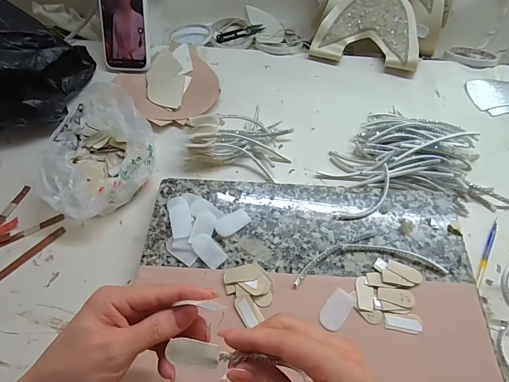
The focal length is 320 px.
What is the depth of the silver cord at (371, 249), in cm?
36.9
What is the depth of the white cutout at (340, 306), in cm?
34.0
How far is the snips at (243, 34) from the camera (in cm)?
64.5
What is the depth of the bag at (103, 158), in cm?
44.0
